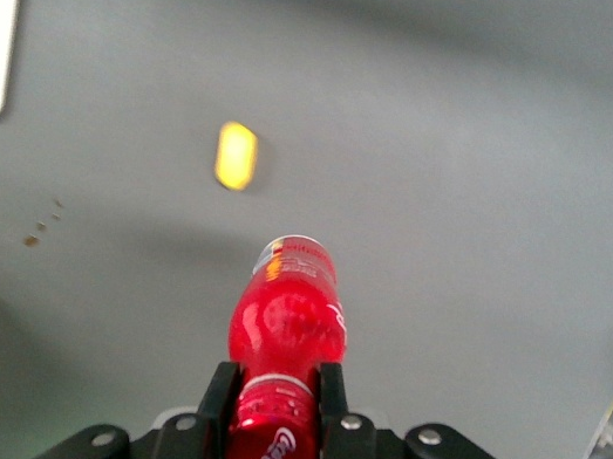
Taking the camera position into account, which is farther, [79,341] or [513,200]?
[79,341]

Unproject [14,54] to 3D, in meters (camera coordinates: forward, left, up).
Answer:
(0.585, 0.383, 0.230)

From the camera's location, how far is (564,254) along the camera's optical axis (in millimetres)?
622

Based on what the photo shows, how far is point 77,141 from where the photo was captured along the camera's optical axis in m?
0.607

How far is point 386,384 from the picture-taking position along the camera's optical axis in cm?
66.9

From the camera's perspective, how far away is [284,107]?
59.1 cm

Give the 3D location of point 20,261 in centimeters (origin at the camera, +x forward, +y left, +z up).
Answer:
(64.4, 41.4, -4.7)

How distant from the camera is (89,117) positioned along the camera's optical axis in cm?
60.0

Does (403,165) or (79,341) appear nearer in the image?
(403,165)

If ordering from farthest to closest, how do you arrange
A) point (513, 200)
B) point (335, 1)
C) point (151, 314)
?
1. point (151, 314)
2. point (513, 200)
3. point (335, 1)

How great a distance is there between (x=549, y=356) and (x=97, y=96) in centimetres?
72.8

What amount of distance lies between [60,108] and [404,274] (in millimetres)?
520

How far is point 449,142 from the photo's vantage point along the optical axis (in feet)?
1.953

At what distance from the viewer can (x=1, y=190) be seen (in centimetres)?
62.3

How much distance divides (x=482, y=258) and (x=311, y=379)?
0.548 meters

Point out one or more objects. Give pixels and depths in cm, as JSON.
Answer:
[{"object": "coke bottle", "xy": [284, 333], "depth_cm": 15.2}]

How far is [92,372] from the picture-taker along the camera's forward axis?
2.221 ft

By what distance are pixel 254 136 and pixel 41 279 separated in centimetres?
37.8
